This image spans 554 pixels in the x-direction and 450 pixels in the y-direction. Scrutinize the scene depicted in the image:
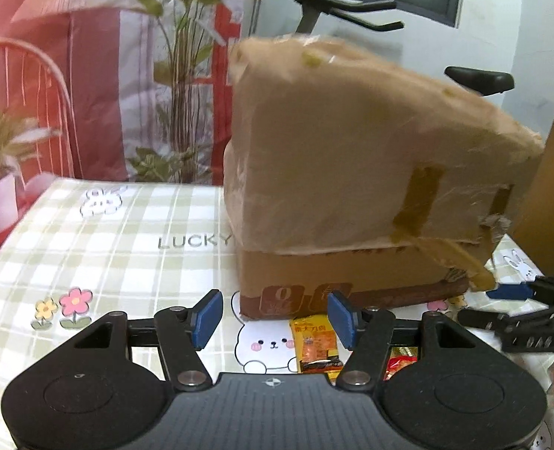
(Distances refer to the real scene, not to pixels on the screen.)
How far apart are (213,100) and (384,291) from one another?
25.89 inches

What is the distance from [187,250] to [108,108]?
0.374 m

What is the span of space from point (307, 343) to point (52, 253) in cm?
31.9

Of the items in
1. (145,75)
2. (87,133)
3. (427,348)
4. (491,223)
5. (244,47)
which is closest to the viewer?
(427,348)

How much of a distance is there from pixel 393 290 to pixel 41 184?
57.7cm

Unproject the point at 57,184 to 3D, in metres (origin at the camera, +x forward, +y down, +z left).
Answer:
(0.387, -0.076, 0.397)

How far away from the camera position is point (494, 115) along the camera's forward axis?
0.141 meters

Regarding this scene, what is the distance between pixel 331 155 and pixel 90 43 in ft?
1.619

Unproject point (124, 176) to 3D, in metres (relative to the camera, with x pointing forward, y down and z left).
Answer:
(0.558, -0.113, 0.346)

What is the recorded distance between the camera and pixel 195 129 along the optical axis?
26.94 inches

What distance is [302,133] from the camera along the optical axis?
14.1cm

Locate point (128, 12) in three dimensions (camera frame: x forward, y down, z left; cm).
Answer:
(35.4, -40.8, 28.1)

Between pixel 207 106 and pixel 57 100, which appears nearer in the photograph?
pixel 57 100

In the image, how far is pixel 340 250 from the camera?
19.6cm

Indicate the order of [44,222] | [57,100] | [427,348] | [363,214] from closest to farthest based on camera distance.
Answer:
[427,348] < [363,214] < [44,222] < [57,100]

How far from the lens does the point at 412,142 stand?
5.91 inches

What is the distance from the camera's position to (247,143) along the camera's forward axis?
14.9 centimetres

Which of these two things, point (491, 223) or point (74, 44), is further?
point (74, 44)

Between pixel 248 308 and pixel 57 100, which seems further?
pixel 57 100

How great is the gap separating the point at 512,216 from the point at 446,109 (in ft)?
0.602

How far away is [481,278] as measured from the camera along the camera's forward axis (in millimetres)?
182

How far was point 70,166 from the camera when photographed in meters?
0.423

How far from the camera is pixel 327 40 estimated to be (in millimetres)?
118
